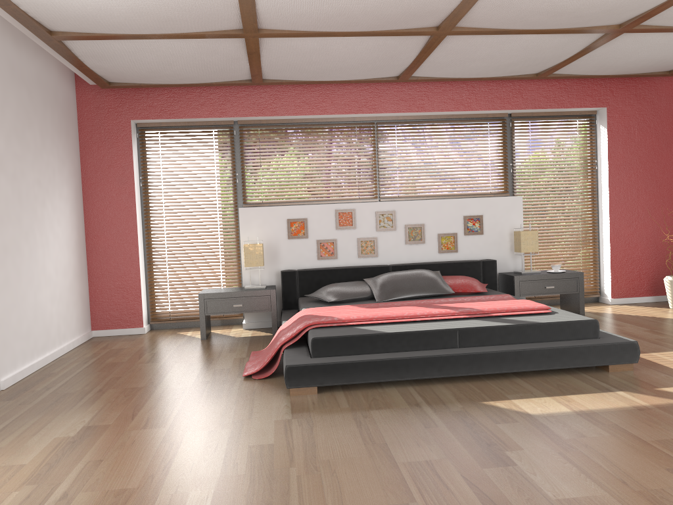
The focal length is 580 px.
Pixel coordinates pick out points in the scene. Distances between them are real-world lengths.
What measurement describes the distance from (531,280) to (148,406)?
148 inches

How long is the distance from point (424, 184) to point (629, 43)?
2.27 meters

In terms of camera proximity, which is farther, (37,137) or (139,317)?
(139,317)

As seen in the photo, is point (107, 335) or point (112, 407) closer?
point (112, 407)

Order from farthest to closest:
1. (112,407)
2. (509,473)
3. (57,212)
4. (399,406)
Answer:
1. (57,212)
2. (112,407)
3. (399,406)
4. (509,473)

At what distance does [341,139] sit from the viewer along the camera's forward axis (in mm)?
6144

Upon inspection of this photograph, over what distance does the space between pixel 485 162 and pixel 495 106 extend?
0.59m

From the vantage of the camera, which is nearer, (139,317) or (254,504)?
(254,504)

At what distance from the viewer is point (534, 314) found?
401 cm

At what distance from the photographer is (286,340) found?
3866mm

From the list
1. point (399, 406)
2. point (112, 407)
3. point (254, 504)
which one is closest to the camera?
point (254, 504)

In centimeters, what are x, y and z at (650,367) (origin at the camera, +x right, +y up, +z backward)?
(198, -72, -368)

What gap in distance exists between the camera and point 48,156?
4.87 metres

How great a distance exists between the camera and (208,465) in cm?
245

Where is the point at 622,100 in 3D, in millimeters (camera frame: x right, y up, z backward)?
(3039, 1616, -6189)

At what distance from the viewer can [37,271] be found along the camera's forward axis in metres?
4.53

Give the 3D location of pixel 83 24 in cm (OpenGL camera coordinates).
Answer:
(-164, 148, -378)

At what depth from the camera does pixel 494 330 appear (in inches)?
144

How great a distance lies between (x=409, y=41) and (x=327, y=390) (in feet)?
8.90

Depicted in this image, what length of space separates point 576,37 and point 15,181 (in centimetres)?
438

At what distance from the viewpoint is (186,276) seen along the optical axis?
599 cm

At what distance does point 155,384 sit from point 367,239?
2730 mm

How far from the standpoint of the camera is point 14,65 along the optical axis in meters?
4.30
